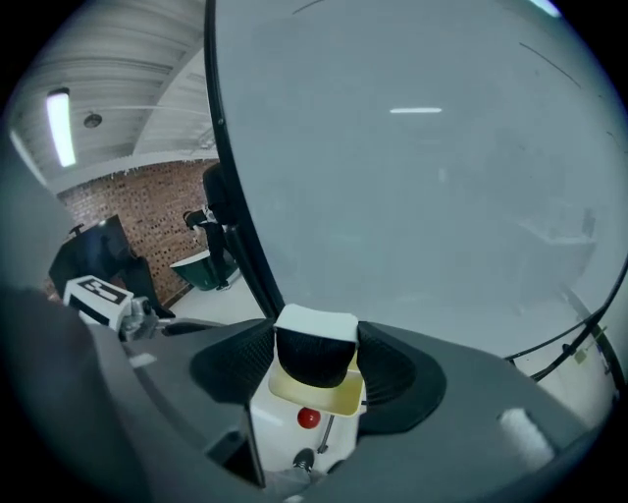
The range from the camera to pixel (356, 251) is 12.9cm.
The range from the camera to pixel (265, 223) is 14.3cm.
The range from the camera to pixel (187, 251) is 252.8cm.
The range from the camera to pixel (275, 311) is 20.3cm.
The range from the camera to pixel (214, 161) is 291.0cm.
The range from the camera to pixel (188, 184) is 243.7cm.
